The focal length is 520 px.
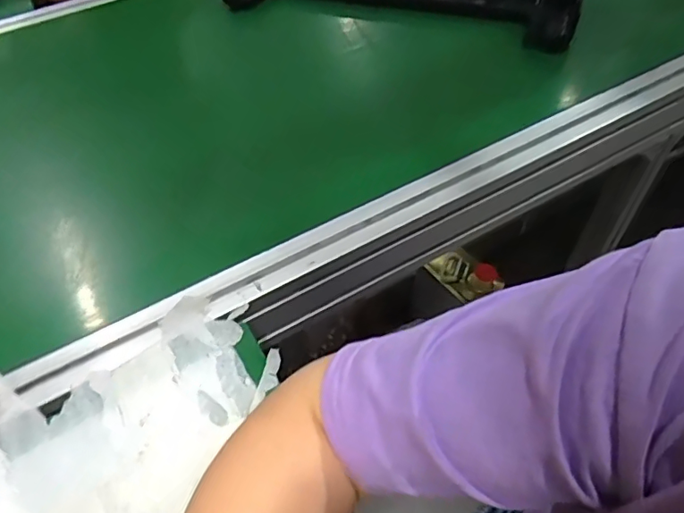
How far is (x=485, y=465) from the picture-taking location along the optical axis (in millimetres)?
216

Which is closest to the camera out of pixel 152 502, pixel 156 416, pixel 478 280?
pixel 152 502

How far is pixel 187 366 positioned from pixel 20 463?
4.71 inches

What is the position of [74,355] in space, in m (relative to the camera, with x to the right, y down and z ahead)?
(-0.212, 0.078, 0.405)

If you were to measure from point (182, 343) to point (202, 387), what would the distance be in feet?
0.137

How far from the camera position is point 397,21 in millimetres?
731

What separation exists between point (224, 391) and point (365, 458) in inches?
5.97

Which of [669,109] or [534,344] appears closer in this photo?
[534,344]

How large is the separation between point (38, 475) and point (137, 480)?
0.212 ft

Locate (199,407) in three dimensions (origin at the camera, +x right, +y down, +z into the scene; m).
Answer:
(-0.099, 0.104, 0.362)

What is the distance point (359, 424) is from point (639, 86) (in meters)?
0.528

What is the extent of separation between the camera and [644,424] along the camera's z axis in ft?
0.578

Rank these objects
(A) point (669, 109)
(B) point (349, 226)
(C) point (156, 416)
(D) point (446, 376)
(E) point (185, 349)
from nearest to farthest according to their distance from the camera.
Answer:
(D) point (446, 376) < (C) point (156, 416) < (E) point (185, 349) < (B) point (349, 226) < (A) point (669, 109)

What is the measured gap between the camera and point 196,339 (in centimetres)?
39.9

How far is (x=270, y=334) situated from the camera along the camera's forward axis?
47.6cm

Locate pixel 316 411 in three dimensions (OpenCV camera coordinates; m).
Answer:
(-0.014, 0.080, 0.273)

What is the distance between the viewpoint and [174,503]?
1.064 ft

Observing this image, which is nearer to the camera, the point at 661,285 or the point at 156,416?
the point at 661,285

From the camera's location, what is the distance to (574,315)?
0.200 meters

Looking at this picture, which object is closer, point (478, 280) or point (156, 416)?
point (156, 416)

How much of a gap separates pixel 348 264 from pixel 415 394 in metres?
0.240

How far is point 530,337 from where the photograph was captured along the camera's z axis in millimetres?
210

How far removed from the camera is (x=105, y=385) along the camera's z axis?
1.213 ft
